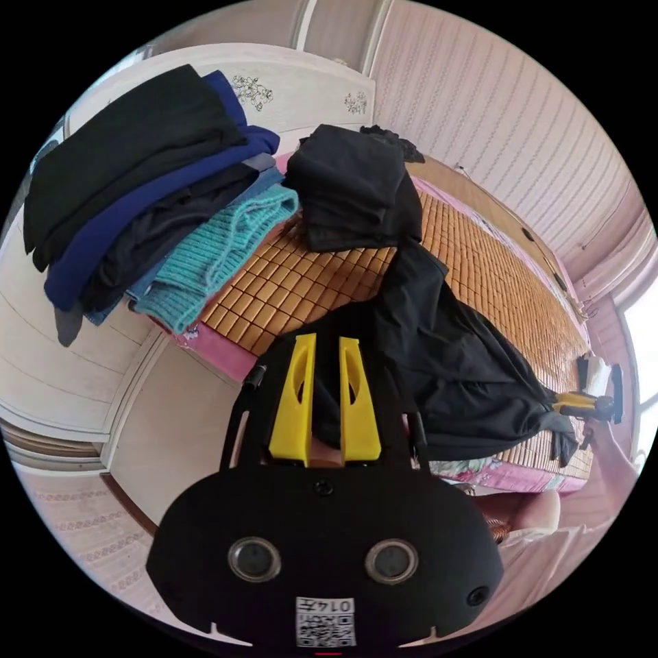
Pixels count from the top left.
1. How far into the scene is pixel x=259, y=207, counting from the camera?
approx. 17.4 cm
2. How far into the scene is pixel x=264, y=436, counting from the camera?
approx. 6.4 cm
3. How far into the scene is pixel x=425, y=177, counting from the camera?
approx. 63.5 cm
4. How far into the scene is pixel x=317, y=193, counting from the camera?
approx. 23.5 cm
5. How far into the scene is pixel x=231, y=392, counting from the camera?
approx. 66.3 cm
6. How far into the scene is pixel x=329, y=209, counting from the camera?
approx. 25.1 cm
